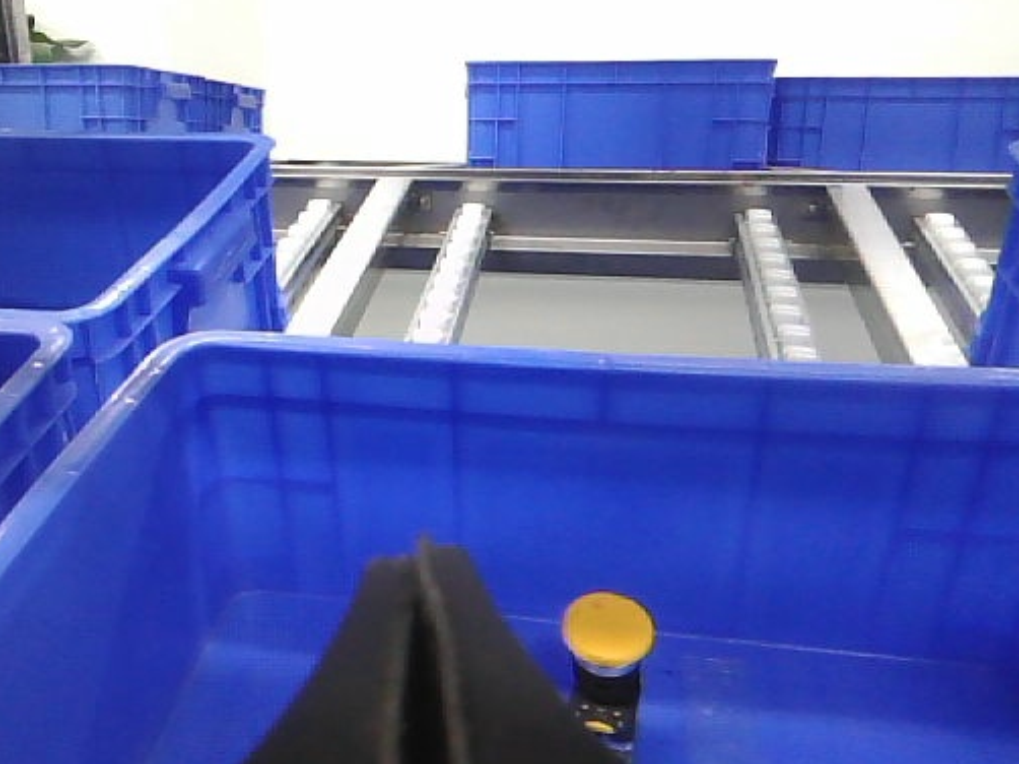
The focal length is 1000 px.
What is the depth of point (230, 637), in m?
0.534
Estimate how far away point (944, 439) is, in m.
0.439
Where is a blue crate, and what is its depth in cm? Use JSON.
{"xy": [699, 112], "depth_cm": 142.9}
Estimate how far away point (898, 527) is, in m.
0.464
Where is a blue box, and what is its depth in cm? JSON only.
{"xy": [134, 236], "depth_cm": 84.0}
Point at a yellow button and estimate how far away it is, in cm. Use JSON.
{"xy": [609, 630], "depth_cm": 42.6}
